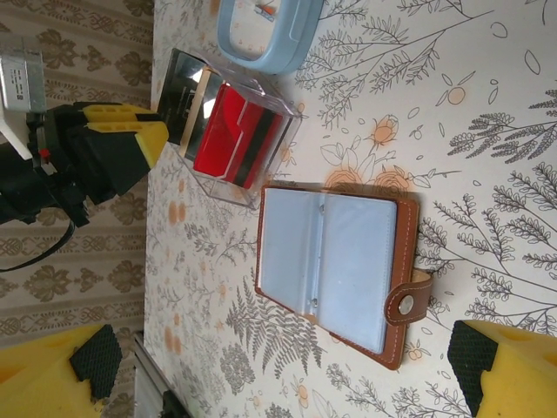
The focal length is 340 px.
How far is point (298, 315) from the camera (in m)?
0.28
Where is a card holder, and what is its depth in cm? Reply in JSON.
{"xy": [351, 289], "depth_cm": 22.4}
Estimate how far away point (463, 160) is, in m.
0.18
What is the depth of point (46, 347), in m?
0.08
